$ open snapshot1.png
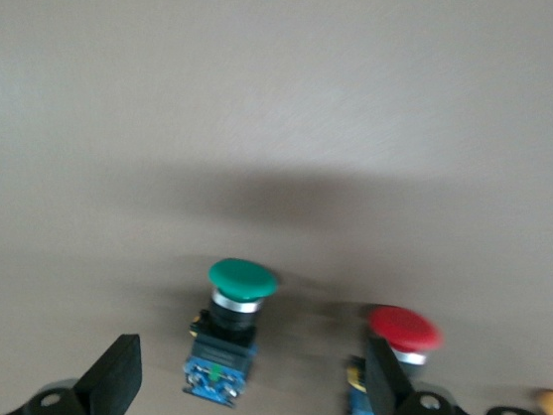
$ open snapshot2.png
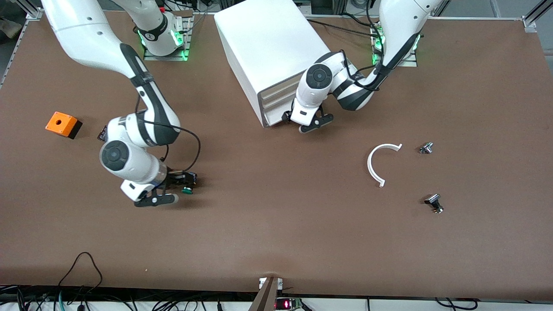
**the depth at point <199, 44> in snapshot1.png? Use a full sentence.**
Relative to the camera, point <199, 44> in snapshot1.png sits at a depth of 22.0 cm.

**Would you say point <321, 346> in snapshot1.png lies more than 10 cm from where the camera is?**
yes

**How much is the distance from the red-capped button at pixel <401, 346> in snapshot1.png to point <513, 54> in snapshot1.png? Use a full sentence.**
A straight line from the red-capped button at pixel <401, 346> in snapshot1.png to point <513, 54> in snapshot1.png would be 17.1 cm long.

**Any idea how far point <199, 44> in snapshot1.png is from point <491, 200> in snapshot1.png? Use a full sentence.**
The distance of point <199, 44> in snapshot1.png from point <491, 200> in snapshot1.png is about 19.0 cm.

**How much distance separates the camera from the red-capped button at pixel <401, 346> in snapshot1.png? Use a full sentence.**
The depth of the red-capped button at pixel <401, 346> in snapshot1.png is 20.4 cm.

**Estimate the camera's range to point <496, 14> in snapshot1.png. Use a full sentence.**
From where the picture was taken, point <496, 14> in snapshot1.png is about 20.4 cm away.

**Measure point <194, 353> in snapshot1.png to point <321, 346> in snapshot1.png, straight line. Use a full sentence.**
The distance from point <194, 353> in snapshot1.png to point <321, 346> in snapshot1.png is 7.8 cm.

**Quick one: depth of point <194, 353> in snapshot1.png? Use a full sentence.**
From where the picture was taken, point <194, 353> in snapshot1.png is about 21.6 cm away.

